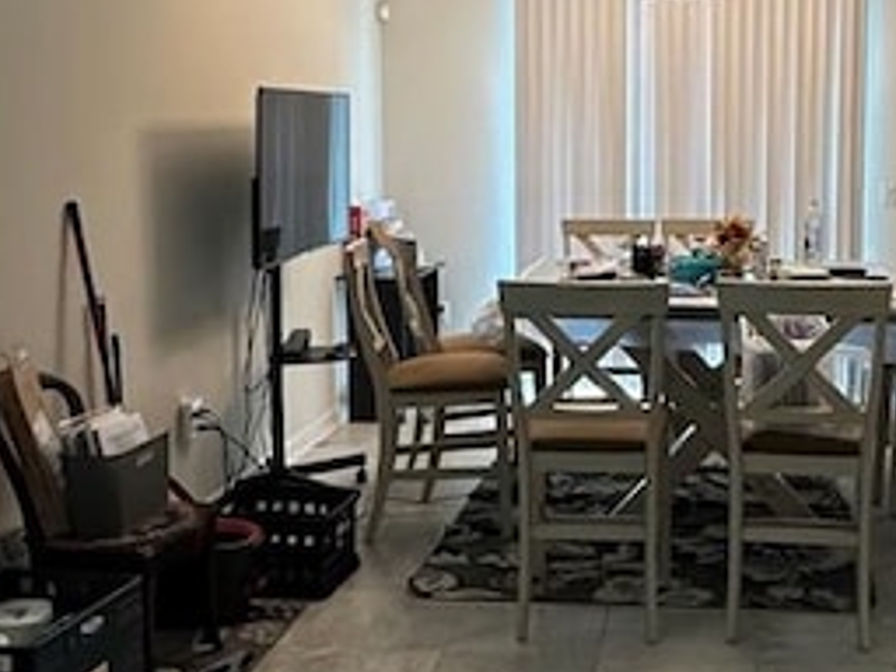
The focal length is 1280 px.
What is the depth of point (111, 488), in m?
3.23
